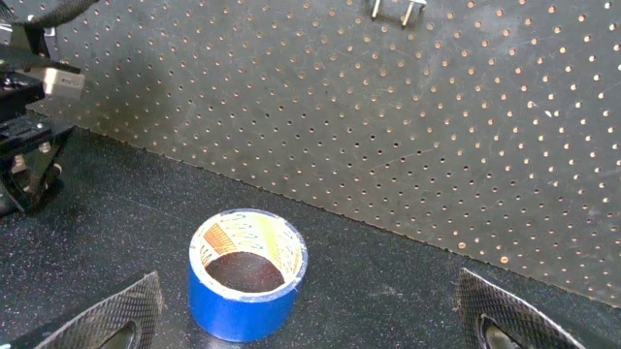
- Where is the blue tape roll at (248,271) left-right relative to the gripper fingers, and how far (cm)? Answer in JSON. Count right as positive.
- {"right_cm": -5.6}
- Report the distance the blue tape roll at (248,271) lies ahead of the fingertips along the gripper's heading. Measure in cm. Answer in JSON.
- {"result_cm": 13.6}
